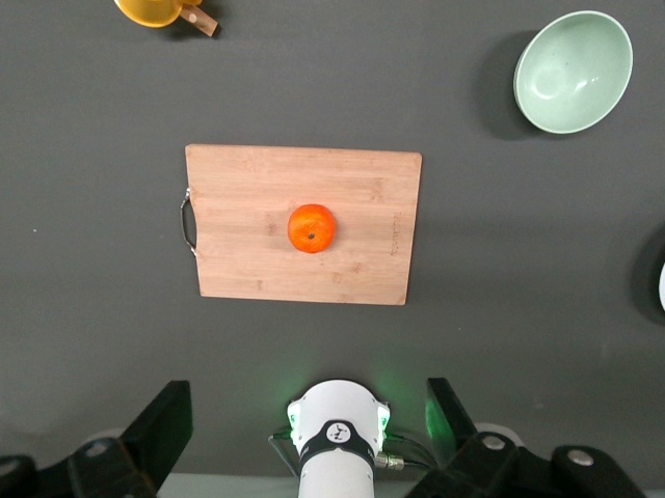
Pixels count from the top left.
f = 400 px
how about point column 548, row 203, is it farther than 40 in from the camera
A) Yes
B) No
B) No

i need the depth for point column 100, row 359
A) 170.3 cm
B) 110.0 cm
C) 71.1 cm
C) 71.1 cm

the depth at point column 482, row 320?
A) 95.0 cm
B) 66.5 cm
B) 66.5 cm

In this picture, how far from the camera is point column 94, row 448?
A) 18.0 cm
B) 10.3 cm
B) 10.3 cm

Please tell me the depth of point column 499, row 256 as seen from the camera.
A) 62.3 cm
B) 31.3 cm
A) 62.3 cm

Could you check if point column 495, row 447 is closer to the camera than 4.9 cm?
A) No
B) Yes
A) No

